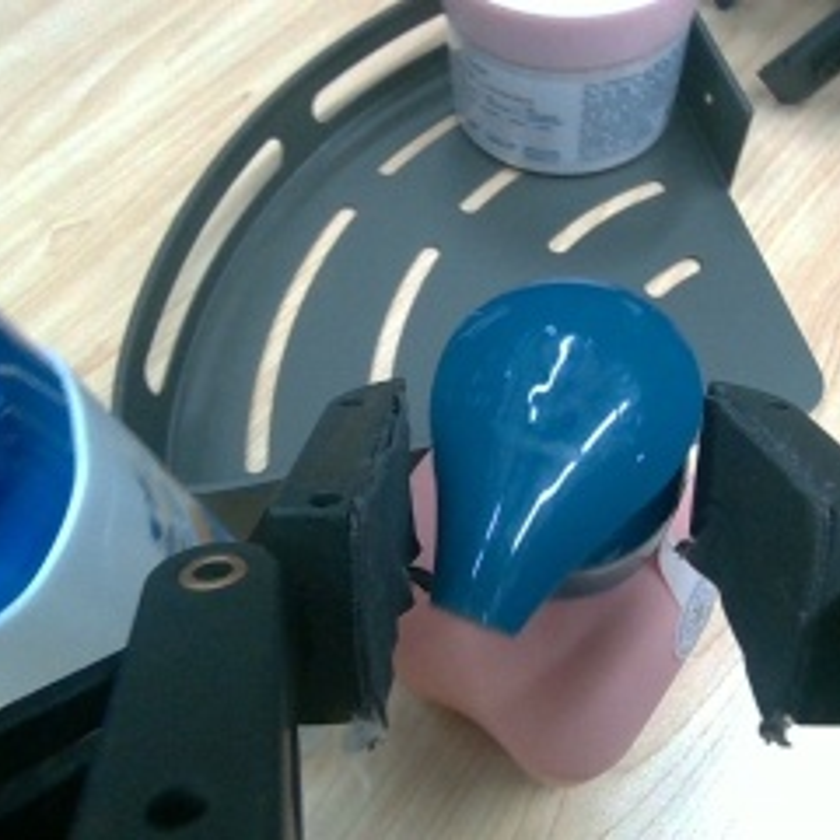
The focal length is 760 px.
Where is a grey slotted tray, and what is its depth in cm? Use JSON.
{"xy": [355, 264], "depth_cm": 29.0}
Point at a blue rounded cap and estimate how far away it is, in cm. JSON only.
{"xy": [565, 397], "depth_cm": 9.7}
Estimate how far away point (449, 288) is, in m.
0.28
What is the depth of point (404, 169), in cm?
31.2
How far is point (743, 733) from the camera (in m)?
0.21
